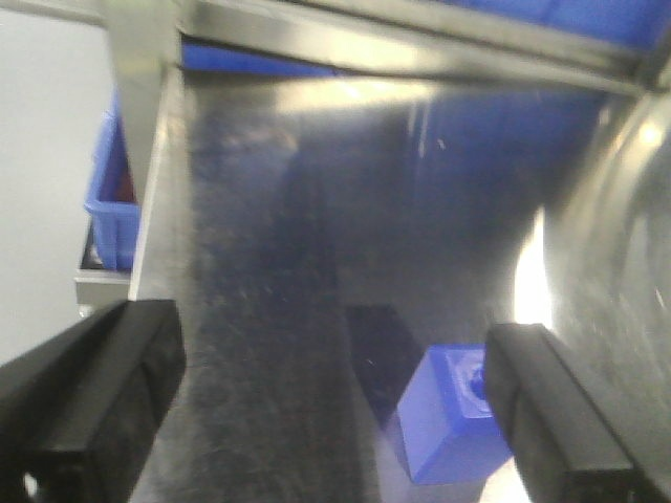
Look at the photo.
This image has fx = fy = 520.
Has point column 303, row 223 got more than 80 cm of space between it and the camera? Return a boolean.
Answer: False
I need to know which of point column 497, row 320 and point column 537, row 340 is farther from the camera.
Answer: point column 497, row 320
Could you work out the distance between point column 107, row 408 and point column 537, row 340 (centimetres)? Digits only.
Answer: 7.7
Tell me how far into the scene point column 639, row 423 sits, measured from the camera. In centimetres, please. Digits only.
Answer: 7.8
